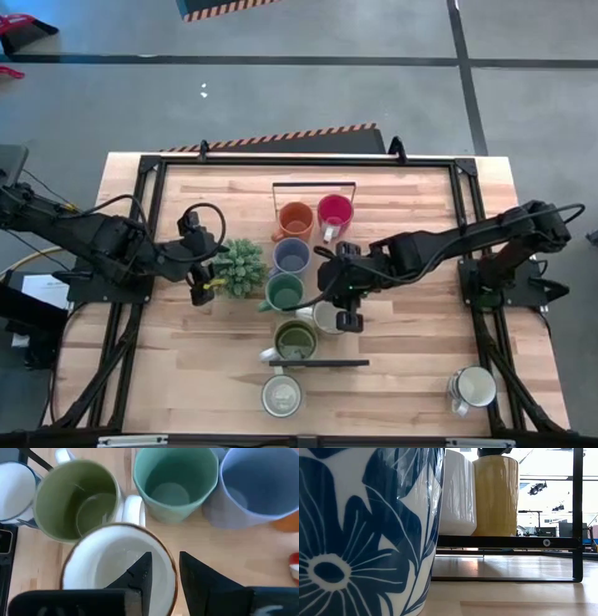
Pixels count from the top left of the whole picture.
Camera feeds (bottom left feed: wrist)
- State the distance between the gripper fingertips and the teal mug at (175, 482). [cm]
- 16.9 centimeters.
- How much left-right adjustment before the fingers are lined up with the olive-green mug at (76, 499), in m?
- Left: 0.121 meters.
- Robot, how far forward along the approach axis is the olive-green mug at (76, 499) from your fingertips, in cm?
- 12.6 centimeters.
